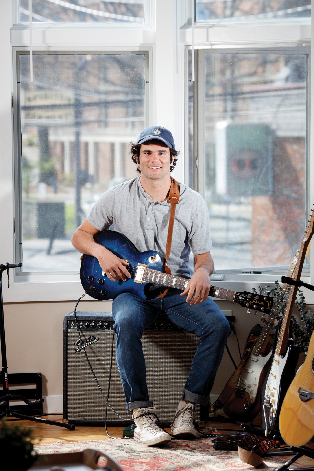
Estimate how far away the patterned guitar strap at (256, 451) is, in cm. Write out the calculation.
Edges: (239, 457), (281, 442)
Physical size ≈ 18.6 cm
Size in the image = √((281 - 239)² + (457 - 442)²) = 45 px
Focal length ≈ 1050 px
Distance from the camera = focal length · physical size / size in the image = 1050 · 18.6 / 45 = 434.0 cm
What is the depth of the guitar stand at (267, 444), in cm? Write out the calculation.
Edges: (238, 443), (293, 453)
Physical size ≈ 23.6 cm
Size in the image = √((293 - 238)² + (453 - 443)²) = 56 px
Distance from the camera = focal length · physical size / size in the image = 1050 · 23.6 / 56 = 442.5 cm
